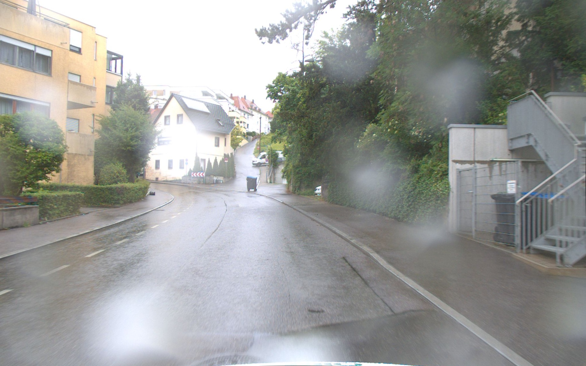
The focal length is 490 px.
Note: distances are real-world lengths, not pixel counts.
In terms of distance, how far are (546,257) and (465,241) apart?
240cm

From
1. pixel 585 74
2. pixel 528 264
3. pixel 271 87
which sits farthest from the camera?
pixel 271 87

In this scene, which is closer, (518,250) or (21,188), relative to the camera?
(518,250)

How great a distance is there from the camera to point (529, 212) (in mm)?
9946

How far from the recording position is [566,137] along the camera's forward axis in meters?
12.2

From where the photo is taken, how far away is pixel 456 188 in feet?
43.3

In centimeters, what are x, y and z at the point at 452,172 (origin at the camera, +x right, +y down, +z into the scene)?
(418, -19, 1331)

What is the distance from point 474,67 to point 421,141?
5680 millimetres

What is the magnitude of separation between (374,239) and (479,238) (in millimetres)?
2481

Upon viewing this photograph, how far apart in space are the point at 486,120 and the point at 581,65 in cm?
313

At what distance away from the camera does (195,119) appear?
67437 millimetres

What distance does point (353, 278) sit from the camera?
25.6ft

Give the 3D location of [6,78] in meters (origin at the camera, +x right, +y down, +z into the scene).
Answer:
(-14.65, -4.86, 24.77)

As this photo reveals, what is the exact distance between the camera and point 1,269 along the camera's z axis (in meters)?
8.46

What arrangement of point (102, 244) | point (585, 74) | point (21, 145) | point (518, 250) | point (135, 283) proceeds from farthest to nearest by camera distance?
point (21, 145) > point (585, 74) > point (102, 244) > point (518, 250) > point (135, 283)

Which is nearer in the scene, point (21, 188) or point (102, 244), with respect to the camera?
point (102, 244)

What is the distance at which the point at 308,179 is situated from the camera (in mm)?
42493

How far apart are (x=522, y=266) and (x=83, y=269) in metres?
7.65

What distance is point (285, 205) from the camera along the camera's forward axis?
96.5ft

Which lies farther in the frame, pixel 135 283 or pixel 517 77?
pixel 517 77

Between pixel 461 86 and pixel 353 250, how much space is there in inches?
318

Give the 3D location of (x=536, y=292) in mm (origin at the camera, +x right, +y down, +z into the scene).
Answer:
(3316, 1488, 6839)

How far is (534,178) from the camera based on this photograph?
13.2 m
